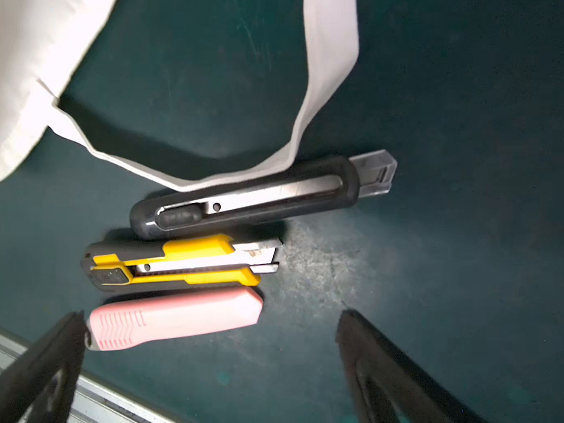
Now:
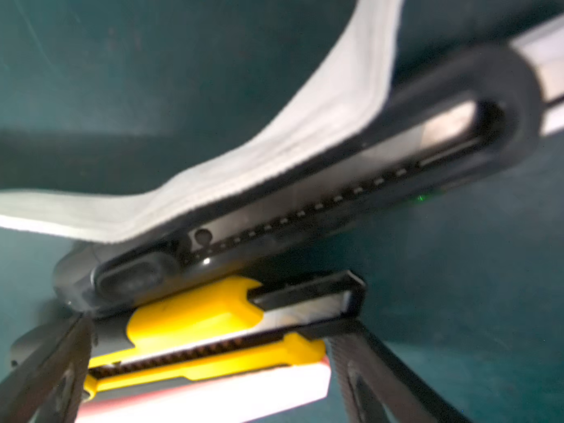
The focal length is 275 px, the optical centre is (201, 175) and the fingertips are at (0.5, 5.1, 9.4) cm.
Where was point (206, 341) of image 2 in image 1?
[200, 264]
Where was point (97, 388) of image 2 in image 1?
[133, 280]
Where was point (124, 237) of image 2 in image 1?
[185, 190]
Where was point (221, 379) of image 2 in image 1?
[203, 285]
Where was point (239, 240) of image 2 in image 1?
[233, 211]
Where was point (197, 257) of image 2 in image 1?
[211, 216]
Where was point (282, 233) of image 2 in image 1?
[252, 212]
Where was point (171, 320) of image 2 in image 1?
[188, 245]
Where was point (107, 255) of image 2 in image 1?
[170, 202]
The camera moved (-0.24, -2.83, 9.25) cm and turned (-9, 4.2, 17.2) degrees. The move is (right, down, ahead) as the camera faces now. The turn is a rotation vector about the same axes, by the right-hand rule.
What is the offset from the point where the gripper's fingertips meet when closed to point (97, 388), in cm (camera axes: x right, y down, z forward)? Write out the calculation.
In image 1: (133, 280)
Lens distortion: small
Corrected for the turn = (133, 280) rotated by (9, -4.2, -17.2) degrees = (142, 252)
Parallax in y = 252 − 388 = -136 px
Pixels from centre = 252 − 175 = 77 px
Depth = (focal length × move down − pixels from centre × move ahead) / parallax = (275 × (-2.83) − 77 × 9.25) / (-136) = (-778.25 − 712.25) / (-136) = -1490.5 / (-136) = 11.0 cm
Right of the camera ≈ -4.2 cm
Down from the camera ≈ 8.0 cm
From the fingertips = (right, down, depth) − fingertips = (-4.2, 8.0, 11.0) − (0.5, 5.1, 9.4) = (-4.7, 2.9, 1.6) cm
If I closed now, would that point be between the fingertips? no
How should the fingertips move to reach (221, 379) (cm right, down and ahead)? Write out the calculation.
In image 1: (203, 285)
Lens distortion: small
Corrected for the turn = (203, 285) rotated by (9, -4.2, -17.2) degrees = (208, 236)
Parallax in y = 236 − 379 = -143 px
Pixels from centre = 236 − 175 = 61 px
Depth = (focal length × move down − pixels from centre × move ahead) / parallax = (275 × (-2.83) − 61 × 9.25) / (-143) = (-778.25 − 564.25) / (-143) = -1342.5 / (-143) = 9.4 cm
Right of the camera ≈ 0.7 cm
Down from the camera ≈ 6.5 cm
From the fingertips = (right, down, depth) − fingertips = (0.7, 6.5, 9.4) − (0.5, 5.1, 9.4) = (0.2, 1.4, 0.0) cm
If I closed now, would that point be between the fingertips? maybe
